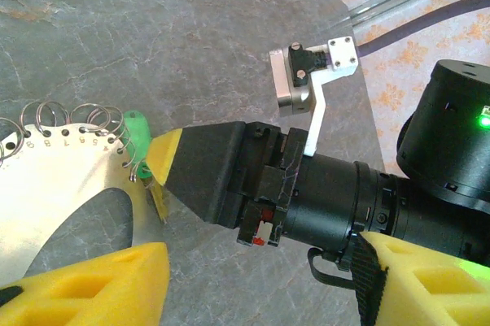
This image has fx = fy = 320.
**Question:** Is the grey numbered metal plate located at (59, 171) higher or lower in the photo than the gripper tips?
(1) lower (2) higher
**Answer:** 2

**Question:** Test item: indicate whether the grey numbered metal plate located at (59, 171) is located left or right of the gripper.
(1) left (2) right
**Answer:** 1

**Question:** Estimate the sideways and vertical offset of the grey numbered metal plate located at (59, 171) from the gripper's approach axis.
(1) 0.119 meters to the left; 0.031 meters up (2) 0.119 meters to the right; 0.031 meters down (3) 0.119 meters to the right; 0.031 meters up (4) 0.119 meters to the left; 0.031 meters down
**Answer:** 4

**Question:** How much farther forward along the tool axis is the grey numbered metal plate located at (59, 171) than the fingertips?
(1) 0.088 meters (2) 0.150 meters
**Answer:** 1

